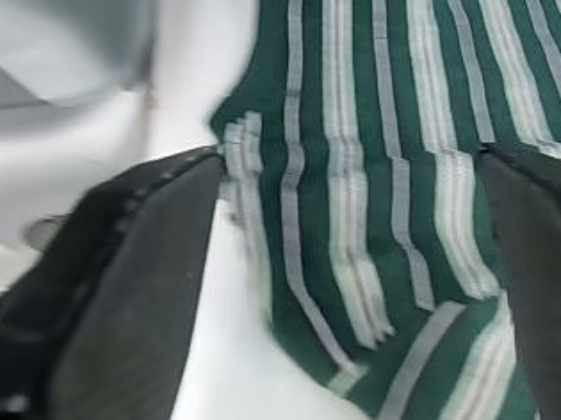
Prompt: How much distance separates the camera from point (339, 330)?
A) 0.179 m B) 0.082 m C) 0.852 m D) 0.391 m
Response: A) 0.179 m

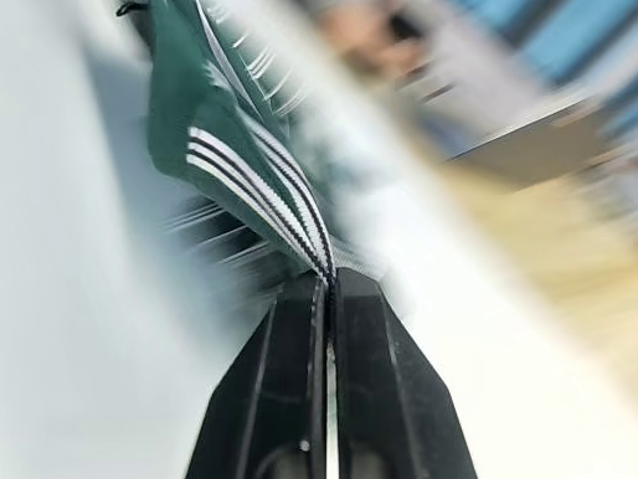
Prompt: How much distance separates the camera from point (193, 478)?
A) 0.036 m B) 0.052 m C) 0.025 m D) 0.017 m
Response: B) 0.052 m

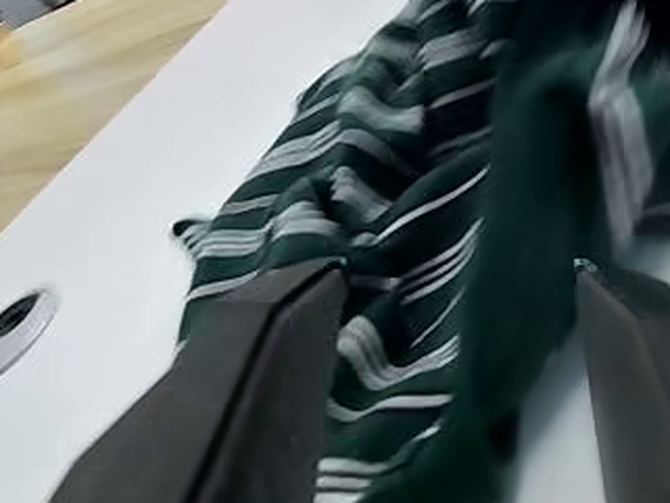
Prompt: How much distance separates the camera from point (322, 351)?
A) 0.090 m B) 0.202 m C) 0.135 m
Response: A) 0.090 m

